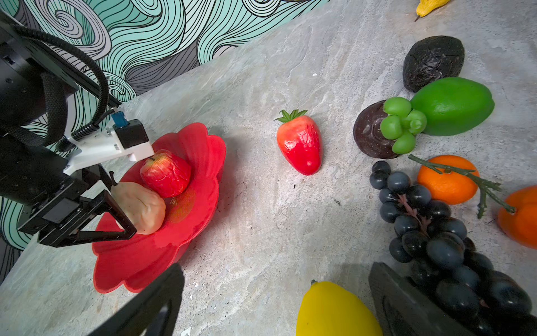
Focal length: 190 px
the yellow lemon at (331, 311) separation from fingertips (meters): 0.075
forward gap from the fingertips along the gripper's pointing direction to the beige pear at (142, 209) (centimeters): 16.5
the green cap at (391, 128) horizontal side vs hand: right
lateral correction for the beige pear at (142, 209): left
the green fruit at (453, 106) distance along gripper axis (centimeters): 11.9
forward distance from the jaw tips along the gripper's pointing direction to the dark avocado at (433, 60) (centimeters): 16.5
